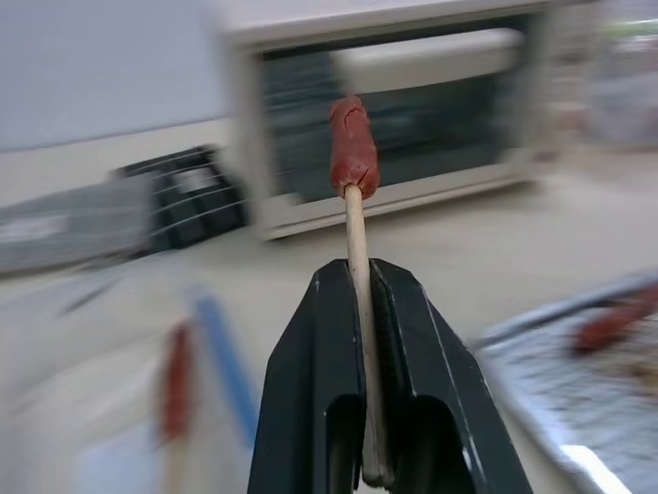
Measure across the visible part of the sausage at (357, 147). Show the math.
True span ≈ 1.5 cm
Opposite edges: (332, 147), (374, 147)
Span in the image = 374 - 332 = 42 px
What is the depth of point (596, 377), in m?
0.239
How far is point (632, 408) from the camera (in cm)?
22.0
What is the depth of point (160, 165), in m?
0.511
